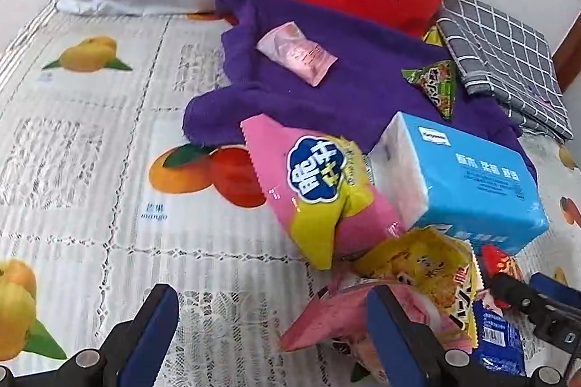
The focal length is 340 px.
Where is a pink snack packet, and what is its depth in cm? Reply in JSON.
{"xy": [285, 45], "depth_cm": 31.0}
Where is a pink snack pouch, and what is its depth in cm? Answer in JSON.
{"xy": [316, 185], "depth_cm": 18.5}
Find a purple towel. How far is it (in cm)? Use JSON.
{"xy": [362, 90], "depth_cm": 33.5}
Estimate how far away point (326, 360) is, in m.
0.180
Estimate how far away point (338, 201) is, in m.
0.183
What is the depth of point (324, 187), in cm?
18.4
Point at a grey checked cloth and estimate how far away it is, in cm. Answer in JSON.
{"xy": [501, 58], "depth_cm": 42.6}
